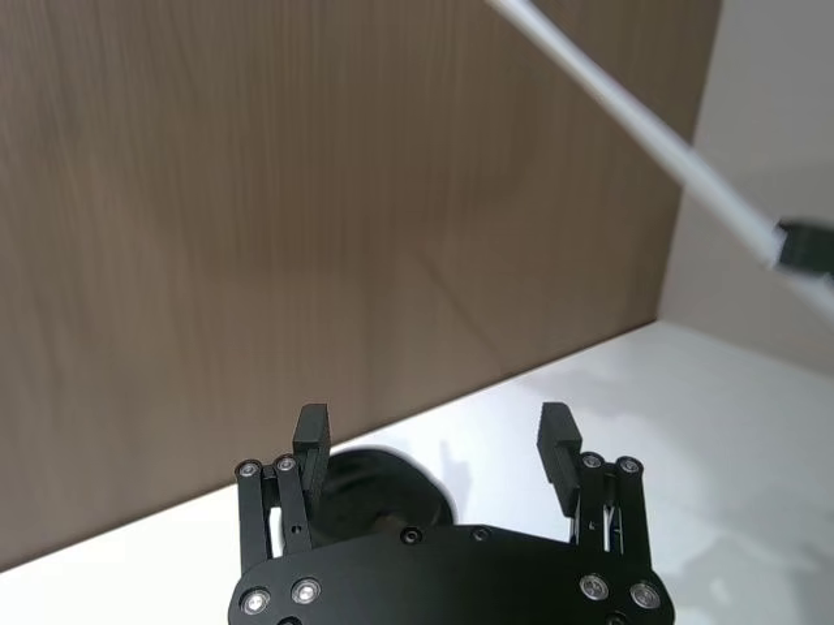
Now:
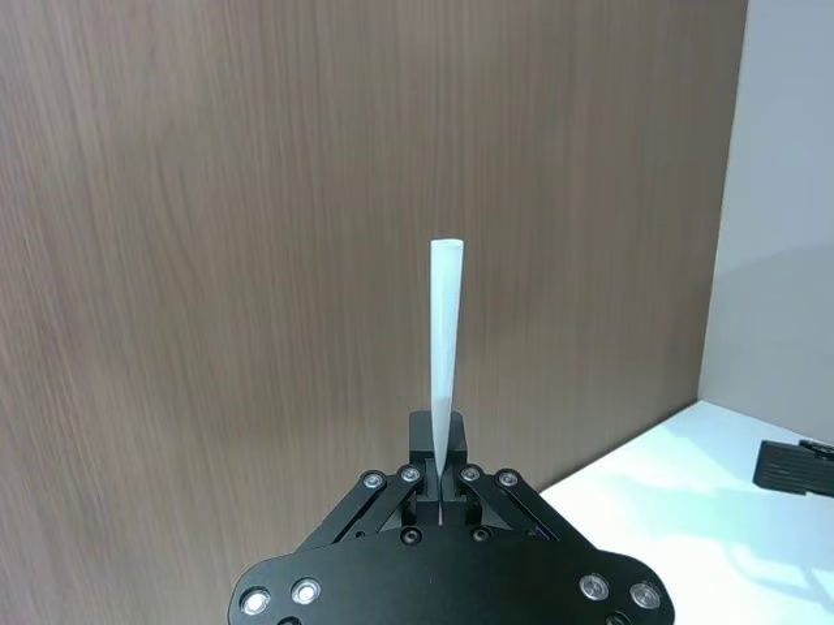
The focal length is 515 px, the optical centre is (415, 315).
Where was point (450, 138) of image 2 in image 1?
[446, 1]
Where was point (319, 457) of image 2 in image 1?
[302, 303]
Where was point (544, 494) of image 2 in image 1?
[508, 383]
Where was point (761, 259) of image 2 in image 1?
[726, 184]
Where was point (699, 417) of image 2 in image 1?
[658, 336]
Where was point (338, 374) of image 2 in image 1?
[325, 221]
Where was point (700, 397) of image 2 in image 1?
[659, 318]
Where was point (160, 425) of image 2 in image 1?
[154, 237]
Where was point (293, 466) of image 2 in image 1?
[277, 306]
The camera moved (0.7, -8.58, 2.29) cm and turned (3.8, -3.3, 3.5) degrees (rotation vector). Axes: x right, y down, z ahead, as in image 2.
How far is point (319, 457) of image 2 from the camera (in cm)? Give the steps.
Same point in image 1: (302, 303)
Lens distortion: small
Without the rotation = (302, 303) rotated by (-3.8, 3.3, -3.5) degrees = (333, 343)
Parallax in y = 343 - 457 = -114 px
Pixels from centre = 343 - 315 = 28 px
Depth = (focal length * move down - pixels from centre * move ahead) / parallax = (515 * (-8.58) - 28 * 2.29) / (-114) = (-4418.7 - 64.12) / (-114) = -4482.82 / (-114) = 39.3 cm
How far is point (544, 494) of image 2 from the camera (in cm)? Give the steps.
Same point in image 1: (508, 383)
Lens distortion: small
Without the rotation = (508, 383) rotated by (-3.8, 3.3, -3.5) degrees = (545, 412)
Parallax in y = 412 - 494 = -82 px
Pixels from centre = 412 - 315 = 97 px
Depth = (focal length * move down - pixels from centre * move ahead) / parallax = (515 * (-8.58) - 97 * 2.29) / (-82) = (-4418.7 - 222.13) / (-82) = -4640.83 / (-82) = 56.6 cm
